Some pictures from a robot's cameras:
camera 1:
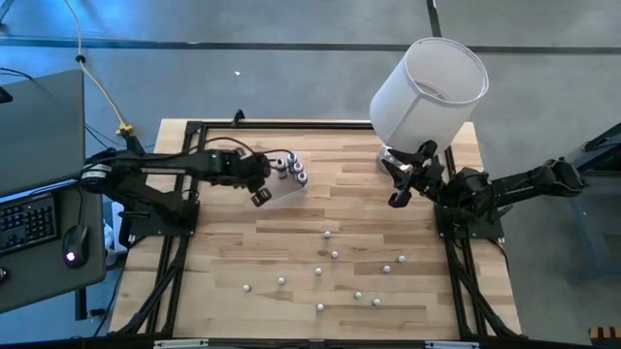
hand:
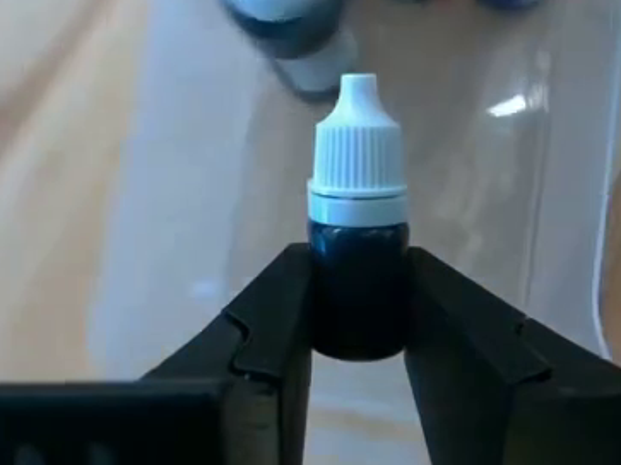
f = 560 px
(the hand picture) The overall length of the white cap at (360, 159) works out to 3 centimeters.
